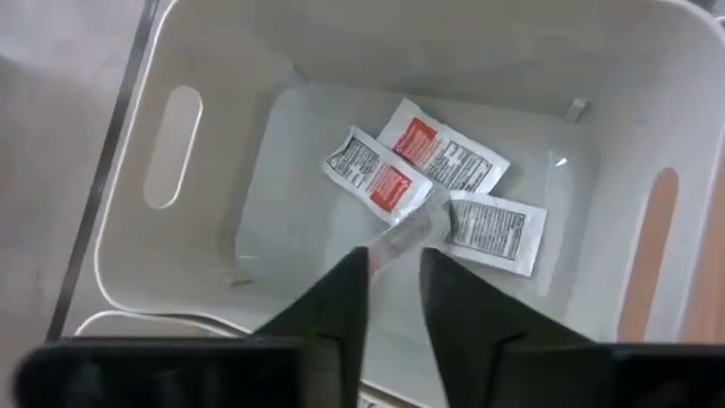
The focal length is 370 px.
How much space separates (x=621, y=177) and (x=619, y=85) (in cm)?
3.7

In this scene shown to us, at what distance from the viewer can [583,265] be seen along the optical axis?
6.34 inches

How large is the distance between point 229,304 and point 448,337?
0.398ft

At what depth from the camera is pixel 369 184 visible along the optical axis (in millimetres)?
191

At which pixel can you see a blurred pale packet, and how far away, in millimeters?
[404, 230], 158 millimeters

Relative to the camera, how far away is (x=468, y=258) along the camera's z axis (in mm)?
175

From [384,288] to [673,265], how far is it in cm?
12.0

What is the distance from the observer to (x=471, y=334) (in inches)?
2.57

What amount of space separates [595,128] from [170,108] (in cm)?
19.0

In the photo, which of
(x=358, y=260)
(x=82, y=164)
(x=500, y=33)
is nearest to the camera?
(x=358, y=260)

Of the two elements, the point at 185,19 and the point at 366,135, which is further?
the point at 366,135

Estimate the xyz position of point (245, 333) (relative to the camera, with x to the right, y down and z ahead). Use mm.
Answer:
(-48, 51, 148)

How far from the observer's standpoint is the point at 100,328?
0.145 m

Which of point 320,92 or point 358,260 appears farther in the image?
point 320,92

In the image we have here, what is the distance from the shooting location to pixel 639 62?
4.45 inches

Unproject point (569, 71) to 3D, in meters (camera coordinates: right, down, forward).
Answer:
(0.077, -0.051, 0.137)

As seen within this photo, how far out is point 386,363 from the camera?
0.491 feet

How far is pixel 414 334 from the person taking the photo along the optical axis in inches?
7.04
